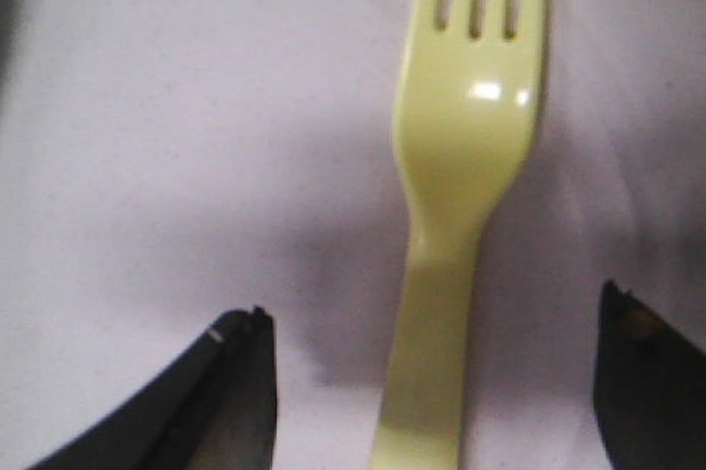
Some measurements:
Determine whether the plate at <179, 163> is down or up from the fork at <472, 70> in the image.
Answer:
down
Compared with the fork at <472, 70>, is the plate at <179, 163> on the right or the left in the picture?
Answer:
left
